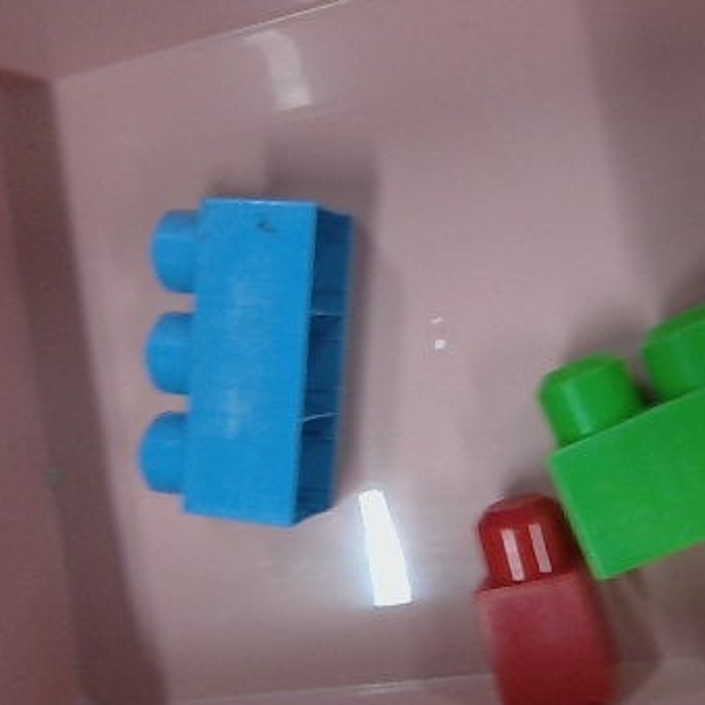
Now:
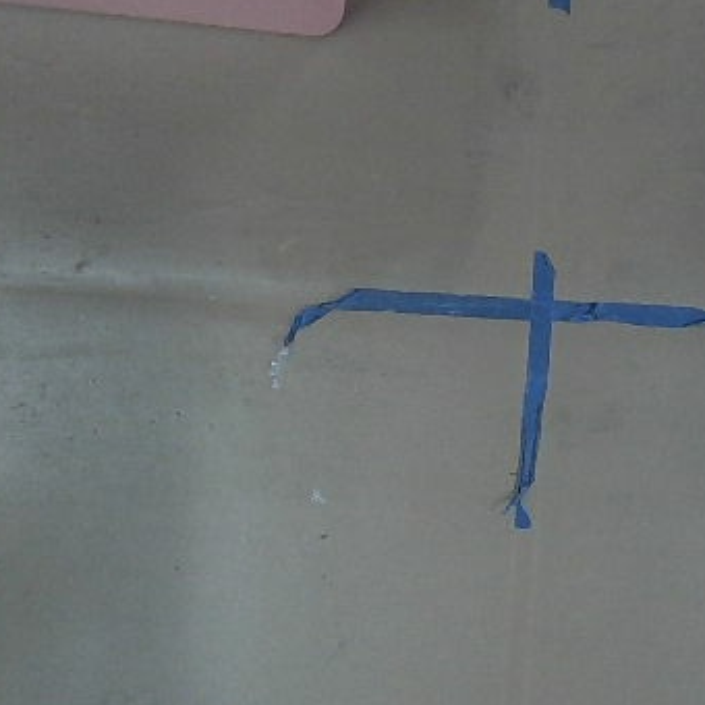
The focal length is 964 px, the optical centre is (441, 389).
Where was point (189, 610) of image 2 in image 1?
out of view
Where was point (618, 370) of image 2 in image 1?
out of view
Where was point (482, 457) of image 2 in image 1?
out of view
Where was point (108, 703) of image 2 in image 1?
out of view
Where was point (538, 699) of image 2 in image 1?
out of view
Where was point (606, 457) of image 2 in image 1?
out of view
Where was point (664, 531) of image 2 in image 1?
out of view
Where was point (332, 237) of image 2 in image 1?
out of view
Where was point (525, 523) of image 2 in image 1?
out of view
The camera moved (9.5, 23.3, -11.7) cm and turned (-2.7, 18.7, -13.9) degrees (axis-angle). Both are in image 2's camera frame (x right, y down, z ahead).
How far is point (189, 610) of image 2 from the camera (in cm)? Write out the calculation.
Match in image 1: out of view, so can't triangulate
Depth ~ 44.5 cm
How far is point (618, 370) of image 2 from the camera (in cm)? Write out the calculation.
Match in image 1: out of view, so can't triangulate
Depth ~ 45.0 cm
